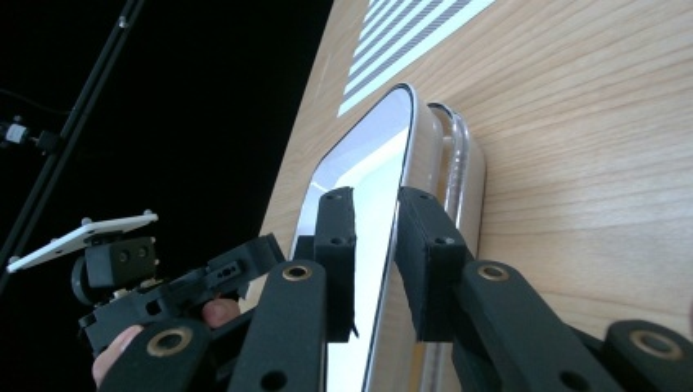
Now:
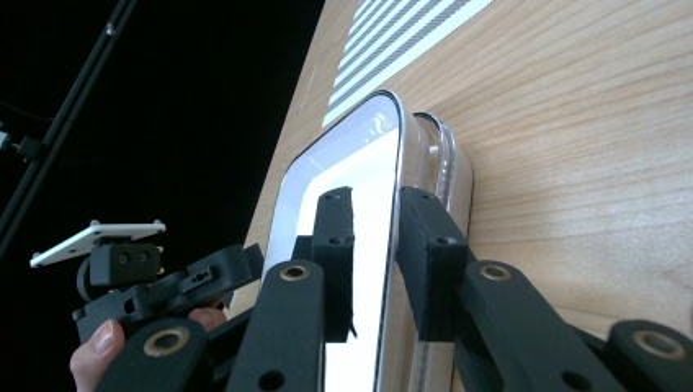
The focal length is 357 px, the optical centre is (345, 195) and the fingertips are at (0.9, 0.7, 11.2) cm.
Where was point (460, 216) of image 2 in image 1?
[472, 208]
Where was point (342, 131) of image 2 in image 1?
[364, 128]
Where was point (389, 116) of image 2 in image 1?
[406, 110]
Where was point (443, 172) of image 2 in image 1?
[456, 161]
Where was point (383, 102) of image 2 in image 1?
[401, 95]
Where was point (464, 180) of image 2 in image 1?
[477, 172]
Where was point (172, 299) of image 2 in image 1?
[198, 296]
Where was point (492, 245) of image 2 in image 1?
[506, 237]
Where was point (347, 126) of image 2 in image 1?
[369, 122]
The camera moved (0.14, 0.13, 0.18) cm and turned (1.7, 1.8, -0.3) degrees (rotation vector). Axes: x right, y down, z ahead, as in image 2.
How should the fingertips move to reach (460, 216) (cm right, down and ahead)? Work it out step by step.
Match in image 1: (472, 208)
Lens distortion: small
Corrected for the turn = (472, 208) rotated by (-1.7, -1.8, 0.3) degrees = (460, 219)
Parallax in y = 219 - 216 = 3 px, too small to triangulate
Depth ≈ 12.8 cm
Right of the camera = (x - centre x) · depth / focal length = (460 - 345) · 12.8 / 357 = 4.1 cm
Down from the camera = (y - centre y) · depth / focal length = (216 - 195) · 12.8 / 357 = 0.8 cm
From the fingertips = (right, down, depth) - fingertips = (4.1, 0.8, 12.8) - (0.9, 0.7, 11.2) = (3.2, 0.1, 1.6) cm
Between the fingers? maybe
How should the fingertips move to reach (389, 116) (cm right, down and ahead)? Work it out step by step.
Match in image 1: (406, 110)
Lens distortion: small
Corrected for the turn = (406, 110) rotated by (-1.7, -1.8, 0.3) degrees = (395, 122)
Parallax in x = 395 - 389 = 6 px, too small to triangulate
Depth ≈ 18.0 cm
Right of the camera = (x - centre x) · depth / focal length = (389 - 345) · 18.0 / 357 = 2.2 cm
Down from the camera = (y - centre y) · depth / focal length = (116 - 195) · 18.0 / 357 = -4.0 cm
From the fingertips = (right, down, depth) - fingertips = (2.2, -4.0, 18.0) - (0.9, 0.7, 11.2) = (1.3, -4.7, 6.8) cm
Between the fingers? no
